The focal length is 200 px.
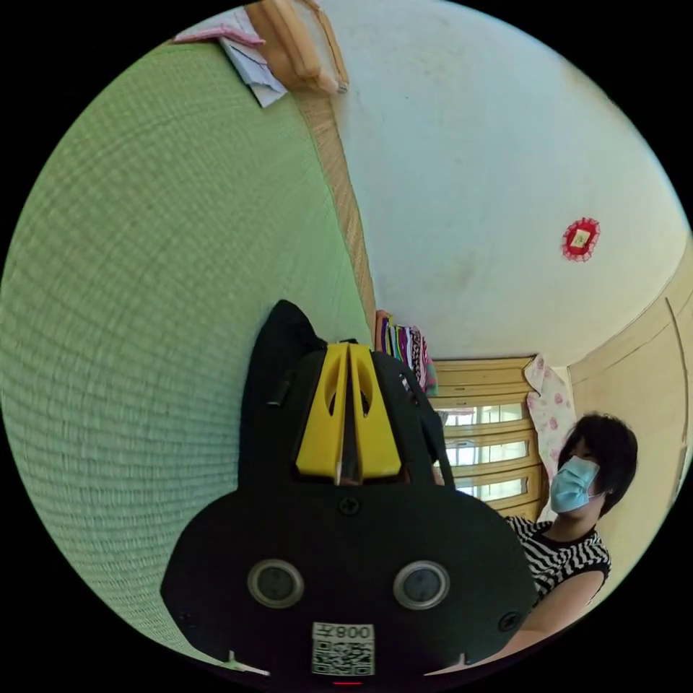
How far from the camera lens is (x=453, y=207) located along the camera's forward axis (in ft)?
1.778

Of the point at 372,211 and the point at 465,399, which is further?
the point at 465,399

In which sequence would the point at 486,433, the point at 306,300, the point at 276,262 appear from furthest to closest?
the point at 486,433, the point at 306,300, the point at 276,262

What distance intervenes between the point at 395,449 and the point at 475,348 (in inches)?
76.16

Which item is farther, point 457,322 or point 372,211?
point 457,322

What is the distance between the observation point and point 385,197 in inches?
21.76

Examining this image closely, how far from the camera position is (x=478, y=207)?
0.513 meters

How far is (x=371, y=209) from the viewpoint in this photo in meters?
0.607

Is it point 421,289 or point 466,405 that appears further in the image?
point 466,405

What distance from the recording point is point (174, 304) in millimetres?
101

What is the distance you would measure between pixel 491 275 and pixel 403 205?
0.583m

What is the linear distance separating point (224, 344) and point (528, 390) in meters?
2.378

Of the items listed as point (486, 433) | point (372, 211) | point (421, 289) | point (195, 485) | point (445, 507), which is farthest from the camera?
point (486, 433)

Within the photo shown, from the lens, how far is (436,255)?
77.3cm

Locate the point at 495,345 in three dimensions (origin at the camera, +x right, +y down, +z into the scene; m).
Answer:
(1.316, -0.086, 1.554)

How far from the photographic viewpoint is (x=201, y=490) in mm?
116

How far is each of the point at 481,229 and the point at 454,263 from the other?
215 mm

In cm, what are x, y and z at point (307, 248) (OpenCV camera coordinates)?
(-6.6, -16.4, 28.5)

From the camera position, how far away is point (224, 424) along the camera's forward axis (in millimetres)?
152

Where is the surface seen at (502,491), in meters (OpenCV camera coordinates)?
(1.436, 1.285, 1.304)

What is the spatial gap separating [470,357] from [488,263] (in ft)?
4.279

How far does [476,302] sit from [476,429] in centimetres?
121.6

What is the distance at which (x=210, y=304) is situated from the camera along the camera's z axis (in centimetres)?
13.3
